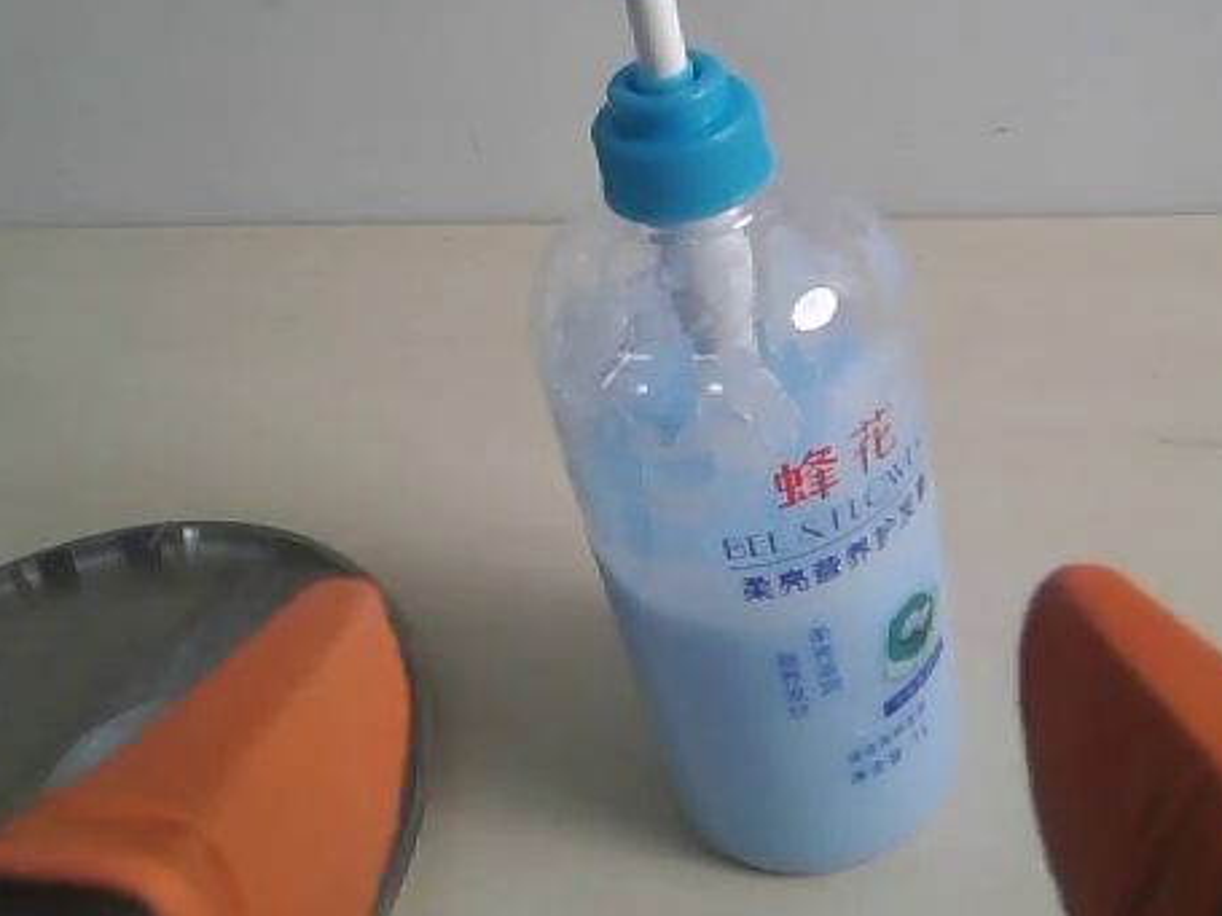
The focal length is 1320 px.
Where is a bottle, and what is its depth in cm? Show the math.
Position in the image: (745, 385)
Endpoints: (545, 398), (909, 303)
Apparent size = √((909 − 545)² + (398 − 303)²) = 376 px
True size ≈ 8.2 cm
Depth = focal length × true size ÷ apparent size = 1320 × 8.2 ÷ 376 = 28.8 cm
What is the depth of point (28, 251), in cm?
72.5
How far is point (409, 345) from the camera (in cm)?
58.8
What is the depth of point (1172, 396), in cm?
47.2
